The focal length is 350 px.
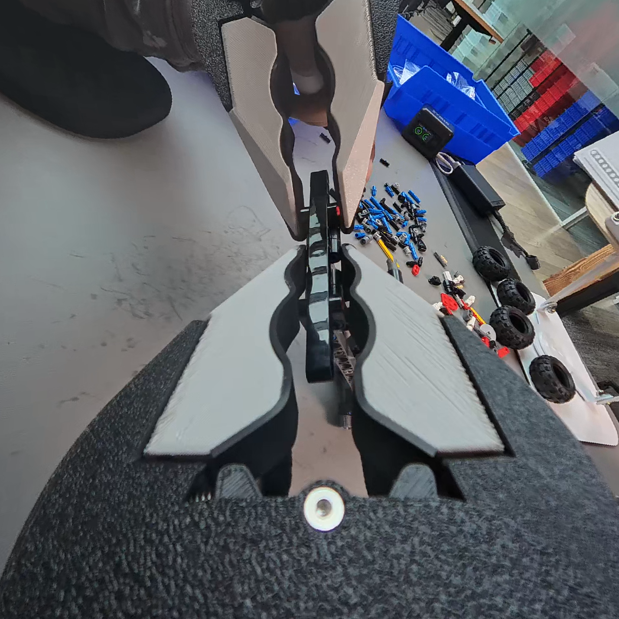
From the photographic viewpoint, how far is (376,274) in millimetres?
113

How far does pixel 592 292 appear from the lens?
1.741m

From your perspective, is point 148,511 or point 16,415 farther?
point 16,415

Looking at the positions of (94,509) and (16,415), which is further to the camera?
(16,415)

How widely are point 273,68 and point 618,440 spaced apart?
591 millimetres

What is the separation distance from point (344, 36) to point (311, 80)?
2.07 inches

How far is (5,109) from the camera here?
245 mm

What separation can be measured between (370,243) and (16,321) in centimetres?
31.0

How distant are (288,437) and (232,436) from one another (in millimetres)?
13

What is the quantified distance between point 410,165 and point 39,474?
0.577m

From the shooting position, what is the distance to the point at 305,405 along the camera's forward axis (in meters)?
0.253

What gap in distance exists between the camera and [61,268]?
8.47 inches

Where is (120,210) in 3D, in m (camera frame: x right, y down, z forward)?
(-0.134, -0.073, 0.252)

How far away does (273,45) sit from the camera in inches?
5.82

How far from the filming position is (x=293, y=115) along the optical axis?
0.215 meters

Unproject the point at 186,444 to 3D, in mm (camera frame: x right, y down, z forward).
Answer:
(-22, 24, 68)

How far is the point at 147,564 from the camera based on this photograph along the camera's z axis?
1.97 inches

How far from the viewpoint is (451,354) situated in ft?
0.273

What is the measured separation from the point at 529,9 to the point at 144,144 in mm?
6228

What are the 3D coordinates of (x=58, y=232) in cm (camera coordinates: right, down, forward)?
(-15.6, -5.0, 22.4)
